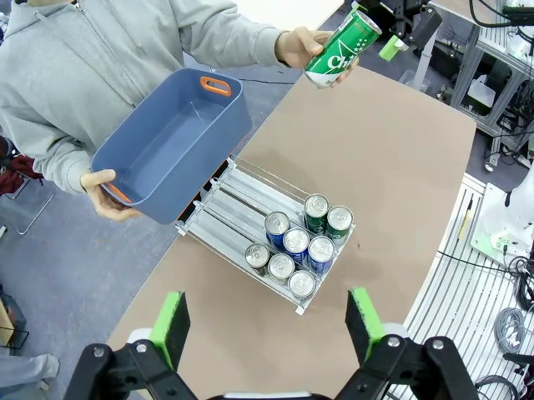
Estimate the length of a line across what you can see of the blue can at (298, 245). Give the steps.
Physical span ≈ 4.5 cm
Opposite edges: (284, 243), (307, 247)
Span in pixels = √((307 - 284)² + (247 - 243)²) = 23 px
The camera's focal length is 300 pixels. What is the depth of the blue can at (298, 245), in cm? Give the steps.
Depth = focal length · physical span / span in pixels = 300 · 4.5 / 23 = 58.7 cm
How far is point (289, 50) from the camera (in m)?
0.491
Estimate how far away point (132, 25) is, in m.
0.508
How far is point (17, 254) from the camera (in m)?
1.836
